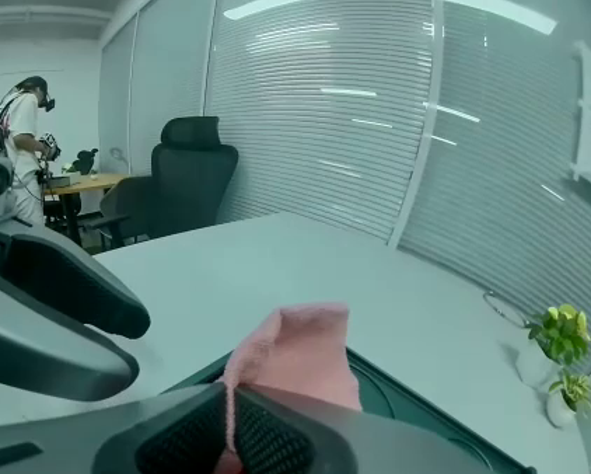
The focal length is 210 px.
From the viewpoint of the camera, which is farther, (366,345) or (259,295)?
(259,295)

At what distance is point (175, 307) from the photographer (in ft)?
0.777

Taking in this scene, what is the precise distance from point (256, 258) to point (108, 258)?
0.304 metres

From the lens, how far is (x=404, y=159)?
73.2cm

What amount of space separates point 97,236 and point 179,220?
1.434 m

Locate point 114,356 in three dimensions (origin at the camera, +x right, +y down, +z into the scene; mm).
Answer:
(-70, 46, 54)

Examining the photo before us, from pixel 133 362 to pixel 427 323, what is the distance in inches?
17.65

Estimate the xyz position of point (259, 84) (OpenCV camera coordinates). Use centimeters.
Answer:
(-12.5, -70.2, 89.0)

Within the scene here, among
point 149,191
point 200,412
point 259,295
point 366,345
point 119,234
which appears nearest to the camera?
point 200,412

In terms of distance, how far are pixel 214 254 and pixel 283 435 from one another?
394 millimetres

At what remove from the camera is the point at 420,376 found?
23.5cm

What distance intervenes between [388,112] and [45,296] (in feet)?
3.054

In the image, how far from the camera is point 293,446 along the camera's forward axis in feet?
0.176

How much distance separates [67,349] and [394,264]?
2.244ft

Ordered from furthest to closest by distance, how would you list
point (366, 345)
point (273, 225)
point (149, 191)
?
point (149, 191) → point (273, 225) → point (366, 345)

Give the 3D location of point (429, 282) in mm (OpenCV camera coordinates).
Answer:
(367, 109, 551)

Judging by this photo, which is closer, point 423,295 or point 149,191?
point 423,295

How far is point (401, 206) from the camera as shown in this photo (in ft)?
2.510

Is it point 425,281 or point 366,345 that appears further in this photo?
point 425,281

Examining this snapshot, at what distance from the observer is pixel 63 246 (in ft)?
0.255

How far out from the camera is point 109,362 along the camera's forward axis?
5.0cm

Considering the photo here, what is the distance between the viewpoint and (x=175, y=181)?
988 millimetres

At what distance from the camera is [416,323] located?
0.352 m
